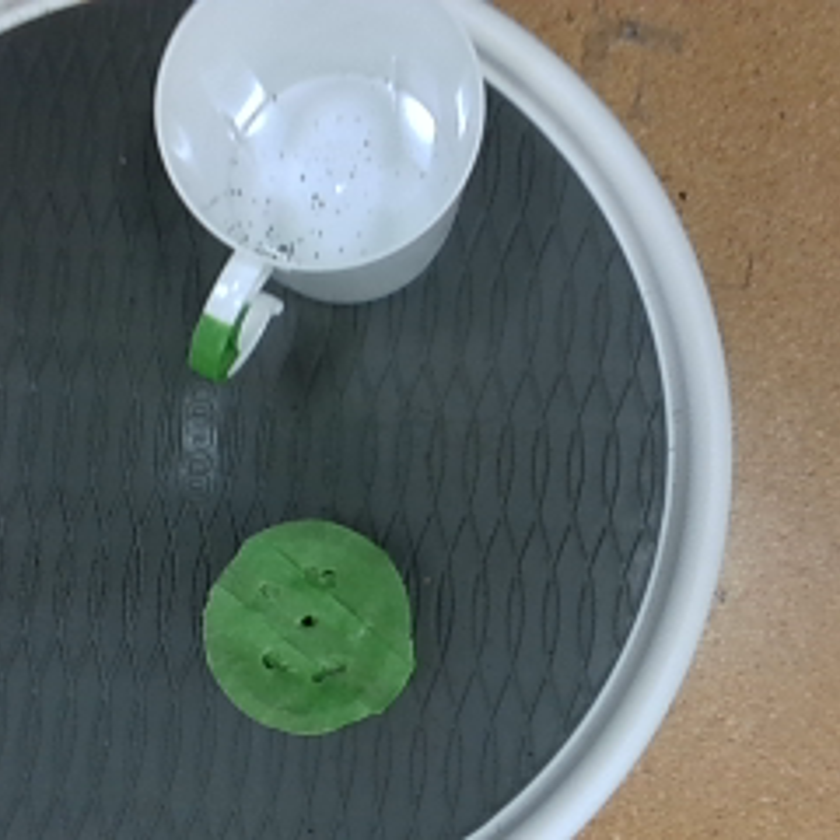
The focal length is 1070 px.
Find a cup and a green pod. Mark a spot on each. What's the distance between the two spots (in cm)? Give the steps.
Cup: pixel (327, 141), depth ≈ 30.4 cm
Green pod: pixel (313, 631), depth ≈ 27.1 cm
Gap across the image ≈ 13.2 cm
Depth gap = 30.4 − 27.1 = 3.3 cm
Total distance = √(gap across the image² + depth gap²) = √(13.2² + 3.3²) = 13.6 cm
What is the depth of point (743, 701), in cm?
47.0
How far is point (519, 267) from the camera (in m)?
0.31
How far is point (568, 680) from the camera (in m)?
0.30
